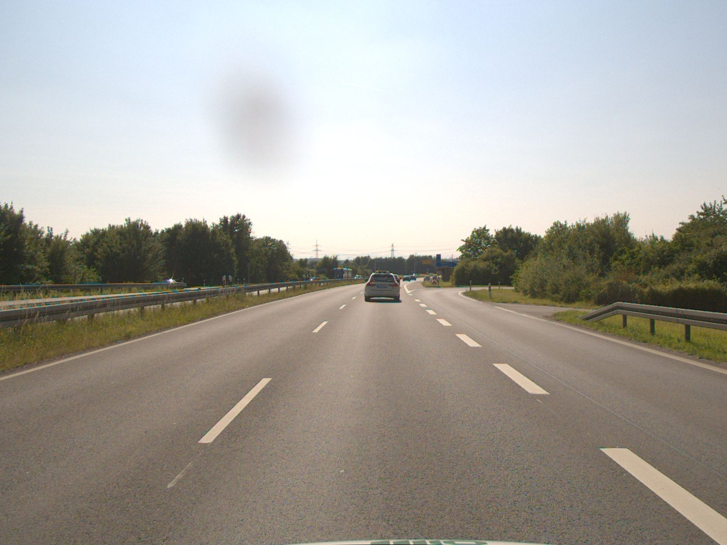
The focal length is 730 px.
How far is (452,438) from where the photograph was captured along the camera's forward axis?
6814mm

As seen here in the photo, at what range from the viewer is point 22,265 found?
169ft

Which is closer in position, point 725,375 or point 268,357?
point 725,375

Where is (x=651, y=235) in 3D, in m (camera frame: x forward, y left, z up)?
(56.13, -22.36, 2.76)

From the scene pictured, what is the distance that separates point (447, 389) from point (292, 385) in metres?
2.07

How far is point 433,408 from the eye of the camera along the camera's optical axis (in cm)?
826

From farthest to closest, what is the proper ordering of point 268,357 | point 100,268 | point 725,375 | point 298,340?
point 100,268 > point 298,340 > point 268,357 > point 725,375

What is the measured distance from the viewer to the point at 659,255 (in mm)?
49539

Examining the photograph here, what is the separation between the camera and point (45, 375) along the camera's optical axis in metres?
10.7

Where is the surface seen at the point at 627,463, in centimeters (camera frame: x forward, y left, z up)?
(595, -216, -149)

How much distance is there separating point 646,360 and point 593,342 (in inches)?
135

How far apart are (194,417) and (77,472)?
6.87 ft

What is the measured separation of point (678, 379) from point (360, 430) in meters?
5.77

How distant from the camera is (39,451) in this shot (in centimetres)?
634

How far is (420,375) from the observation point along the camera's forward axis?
36.0 feet

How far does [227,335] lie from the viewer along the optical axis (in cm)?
1750

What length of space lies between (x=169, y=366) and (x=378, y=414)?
515 centimetres

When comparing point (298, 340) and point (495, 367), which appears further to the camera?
point (298, 340)

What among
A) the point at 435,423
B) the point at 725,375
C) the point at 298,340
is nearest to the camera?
the point at 435,423

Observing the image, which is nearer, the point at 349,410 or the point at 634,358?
the point at 349,410

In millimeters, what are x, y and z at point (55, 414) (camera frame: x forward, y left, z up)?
(7954, 3281, -1447)

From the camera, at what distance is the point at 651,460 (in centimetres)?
608

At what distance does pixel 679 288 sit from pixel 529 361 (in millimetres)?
32386
